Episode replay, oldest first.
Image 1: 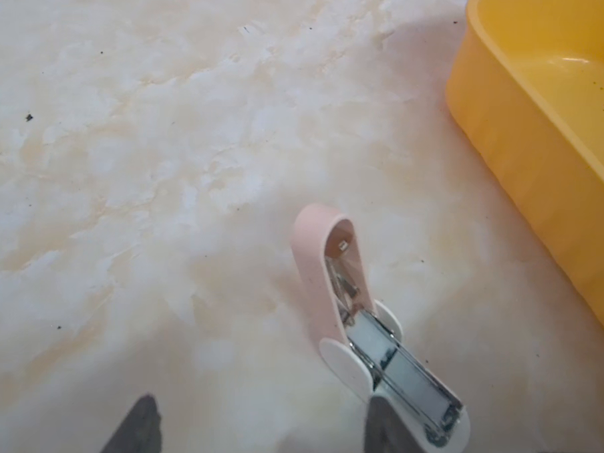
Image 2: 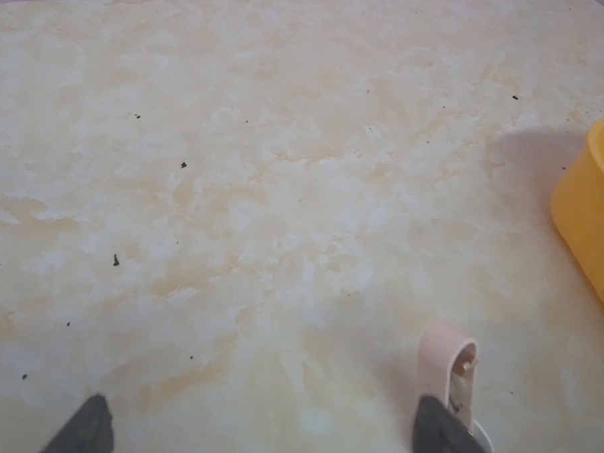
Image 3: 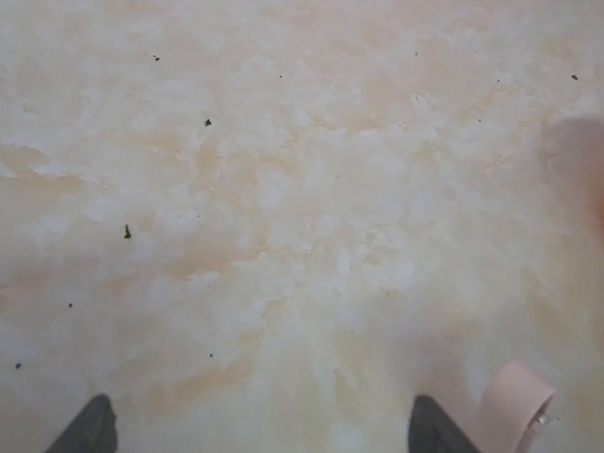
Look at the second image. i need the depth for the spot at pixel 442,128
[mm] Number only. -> 397
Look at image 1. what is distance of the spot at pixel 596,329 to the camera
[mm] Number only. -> 243
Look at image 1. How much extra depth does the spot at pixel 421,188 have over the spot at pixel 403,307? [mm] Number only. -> 37
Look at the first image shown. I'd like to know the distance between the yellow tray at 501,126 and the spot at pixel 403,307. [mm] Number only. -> 111
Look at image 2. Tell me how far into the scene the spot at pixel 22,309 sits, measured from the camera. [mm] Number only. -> 231
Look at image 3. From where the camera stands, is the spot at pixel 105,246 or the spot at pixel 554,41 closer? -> spot at pixel 105,246
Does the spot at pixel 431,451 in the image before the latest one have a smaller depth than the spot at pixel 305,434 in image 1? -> Yes
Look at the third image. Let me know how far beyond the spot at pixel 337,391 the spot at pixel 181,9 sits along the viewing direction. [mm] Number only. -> 75
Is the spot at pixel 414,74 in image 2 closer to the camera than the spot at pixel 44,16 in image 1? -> No
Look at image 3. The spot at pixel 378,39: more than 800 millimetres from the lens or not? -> No
